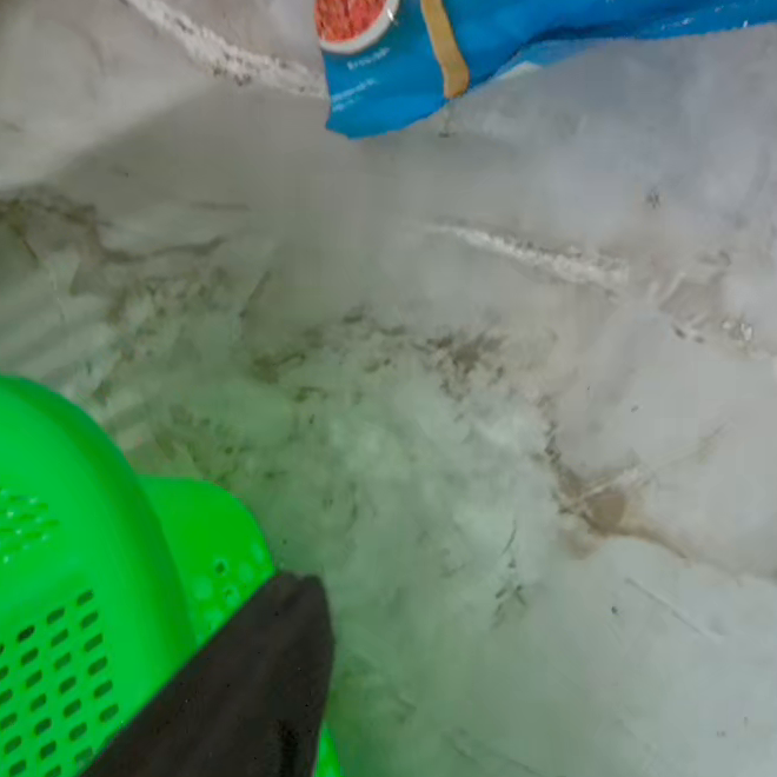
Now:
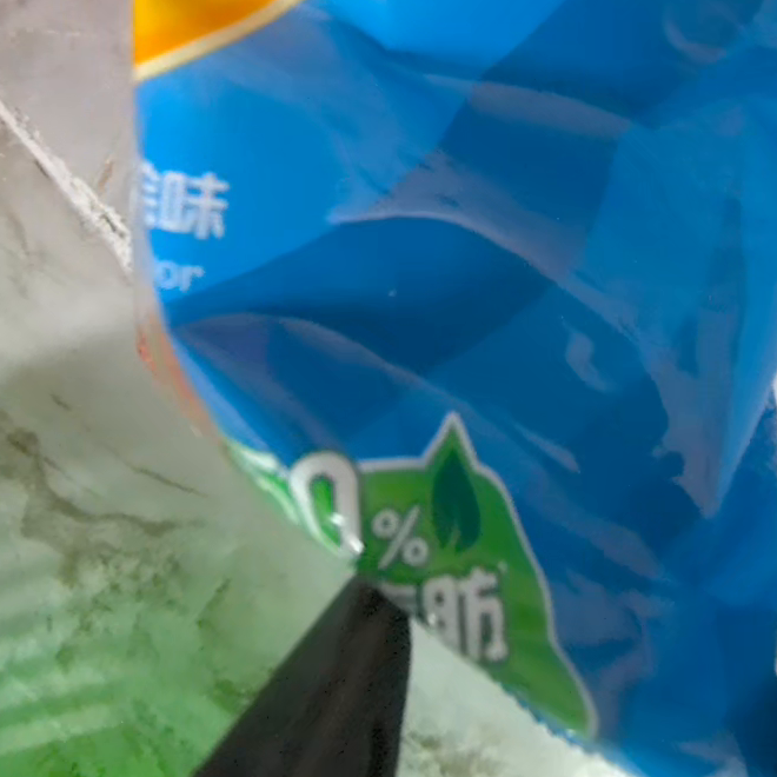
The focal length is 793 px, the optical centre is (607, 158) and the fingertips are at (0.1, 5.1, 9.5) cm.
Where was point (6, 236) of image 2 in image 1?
[83, 54]
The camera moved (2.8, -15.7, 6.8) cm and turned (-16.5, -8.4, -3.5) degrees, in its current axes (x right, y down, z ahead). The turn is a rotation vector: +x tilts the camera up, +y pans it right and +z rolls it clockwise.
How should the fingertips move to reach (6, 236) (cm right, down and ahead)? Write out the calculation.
Match in image 1: (83, 54)
Lens distortion: small
Without the rotation = (83, 54) rotated by (16.5, 8.4, 3.5) degrees = (215, -205)
Shift in y = -205 - 236 = -441 px
Pixels from centre = -205 - 158 = -363 px
Depth = (focal length · move down - pixels from centre · move ahead) / shift = (793 · (-15.7) - (-363) · 6.8) / (-441) = (-12450.1 - (-2468.4)) / (-441) = -9981.7 / (-441) = 22.6 cm
Right of the camera = (x - centre x) · depth / focal length = (6 - 607) · 22.6 / 793 = -17.1 cm
Down from the camera = (y - centre y) · depth / focal length = (236 - 158) · 22.6 / 793 = 2.2 cm
From the fingertips = (right, down, depth) - fingertips = (-17.1, 2.2, 22.6) - (0.1, 5.1, 9.5) = (-17.2, -2.9, 13.1) cm
Is that point where the fingertips would close? no
